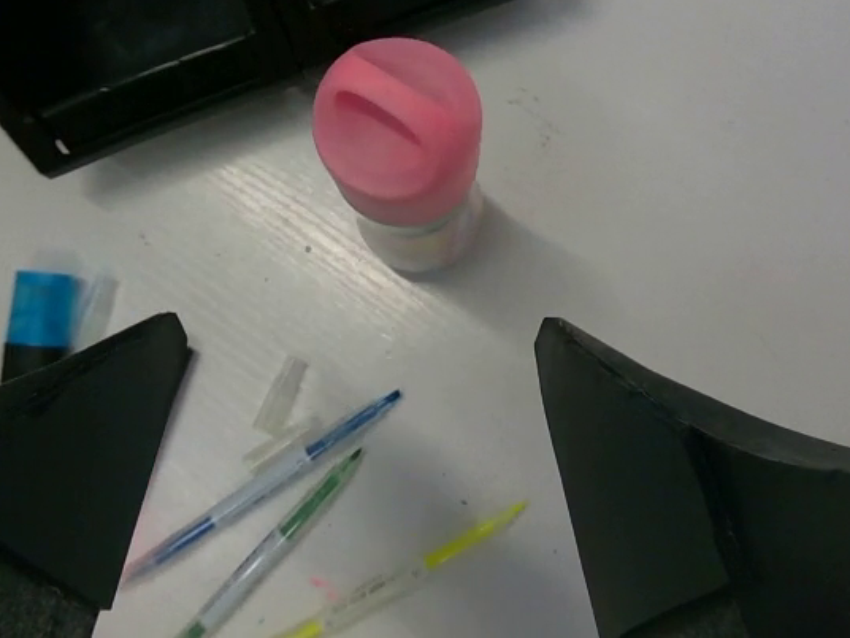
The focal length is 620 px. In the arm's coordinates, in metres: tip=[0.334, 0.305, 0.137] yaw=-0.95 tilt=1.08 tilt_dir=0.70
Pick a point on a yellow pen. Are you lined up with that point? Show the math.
Yellow pen: at (386, 589)
Where the gripper would land if it went straight down: (406, 353)
Error right in the picture ≈ -0.009 m
Error up in the picture ≈ -0.093 m
Picture right, in the arm's axes = (cos(yaw), sin(yaw)) = (cos(-0.95), sin(-0.95)) = (0.582, -0.813)
Picture up, in the arm's axes = (-sin(yaw), cos(yaw)) = (0.813, 0.582)
Move = error right · picture right + error up · picture up = -0.009 · (0.582, -0.813) + (-0.093) · (0.813, 0.582) = (-0.081, -0.047) m
Target = tip + move = (0.334, 0.305) + (-0.081, -0.047) = (0.253, 0.258) m
Length of the move = √((-0.081)² + (-0.047)²) = 0.094 m
Lined up (within 0.02 m)? 0.094 ≥ 0.02, so no
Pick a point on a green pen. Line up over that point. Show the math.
Green pen: at (283, 538)
Where the gripper would land if it went straight down: (406, 353)
Error right in the picture ≈ -0.051 m
Error up in the picture ≈ -0.075 m
Picture right, in the arm's axes = (cos(yaw), sin(yaw)) = (cos(-0.95), sin(-0.95)) = (0.582, -0.813)
Picture up, in the arm's axes = (-sin(yaw), cos(yaw)) = (0.813, 0.582)
Move = error right · picture right + error up · picture up = -0.051 · (0.582, -0.813) + (-0.075) · (0.813, 0.582) = (-0.091, -0.002) m
Target = tip + move = (0.334, 0.305) + (-0.091, -0.002) = (0.243, 0.303) m
Length of the move = √((-0.091)² + (-0.002)²) = 0.091 m
Lined up to begin with (within 0.02 m)? 0.091 ≥ 0.02, so no
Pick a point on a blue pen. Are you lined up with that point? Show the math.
Blue pen: at (297, 462)
Where the gripper would land if it went straight down: (406, 353)
Error right in the picture ≈ -0.046 m
Error up in the picture ≈ -0.045 m
Picture right, in the arm's axes = (cos(yaw), sin(yaw)) = (cos(-0.95), sin(-0.95)) = (0.582, -0.813)
Picture up, in the arm's axes = (-sin(yaw), cos(yaw)) = (0.813, 0.582)
Move = error right · picture right + error up · picture up = -0.046 · (0.582, -0.813) + (-0.045) · (0.813, 0.582) = (-0.063, 0.011) m
Target = tip + move = (0.334, 0.305) + (-0.063, 0.011) = (0.271, 0.316) m
Length of the move = √((-0.063)² + 0.011²) = 0.064 m
Lined up (within 0.02 m)? 0.064 ≥ 0.02, so no
